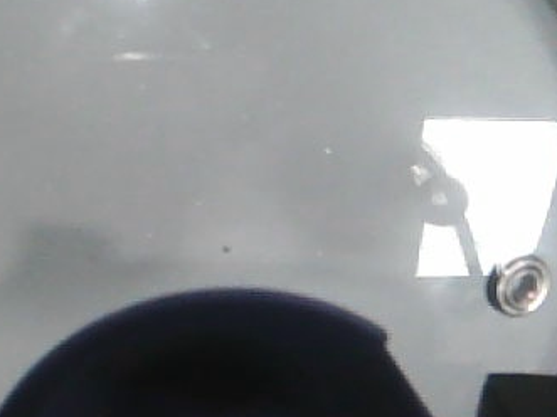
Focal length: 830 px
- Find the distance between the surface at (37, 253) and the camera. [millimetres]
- 143 mm
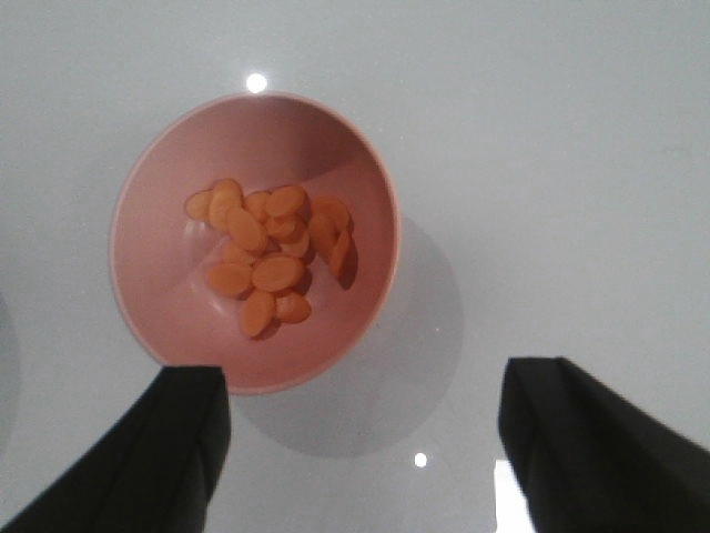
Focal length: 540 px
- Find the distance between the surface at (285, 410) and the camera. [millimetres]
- 282 mm
